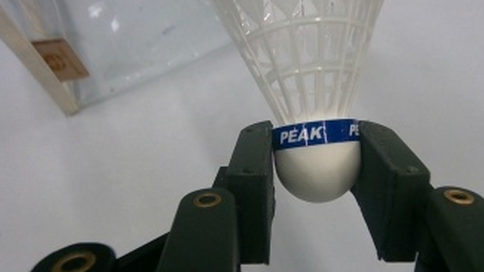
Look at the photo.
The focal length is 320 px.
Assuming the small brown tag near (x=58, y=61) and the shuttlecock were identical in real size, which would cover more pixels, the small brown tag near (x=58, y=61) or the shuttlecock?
the shuttlecock

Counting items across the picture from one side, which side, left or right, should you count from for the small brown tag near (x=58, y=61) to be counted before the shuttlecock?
left

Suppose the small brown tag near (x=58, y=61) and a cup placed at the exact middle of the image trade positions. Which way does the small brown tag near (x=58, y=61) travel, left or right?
right

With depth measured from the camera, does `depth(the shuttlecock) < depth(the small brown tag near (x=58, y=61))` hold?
yes

